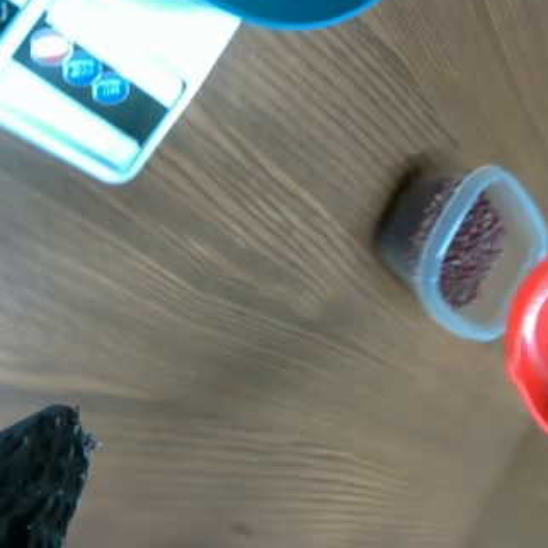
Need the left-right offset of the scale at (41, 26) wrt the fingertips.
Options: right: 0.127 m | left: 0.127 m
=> left: 0.127 m
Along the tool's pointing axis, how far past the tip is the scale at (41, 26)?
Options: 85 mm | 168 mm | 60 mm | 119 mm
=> 168 mm
